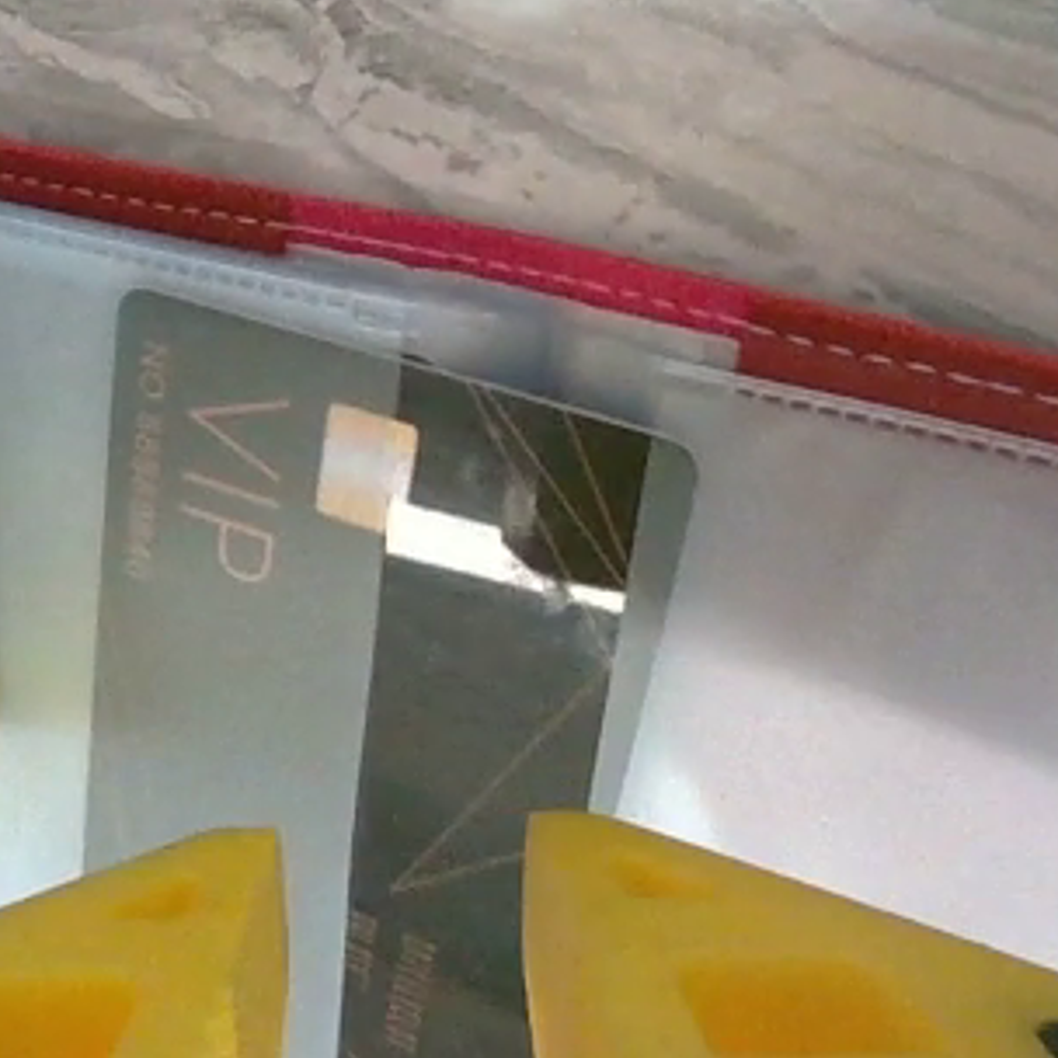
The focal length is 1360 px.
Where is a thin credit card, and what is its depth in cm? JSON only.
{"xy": [391, 575], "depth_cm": 12.4}
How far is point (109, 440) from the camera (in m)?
0.133
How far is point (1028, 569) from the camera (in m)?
0.107
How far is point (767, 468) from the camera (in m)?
0.111
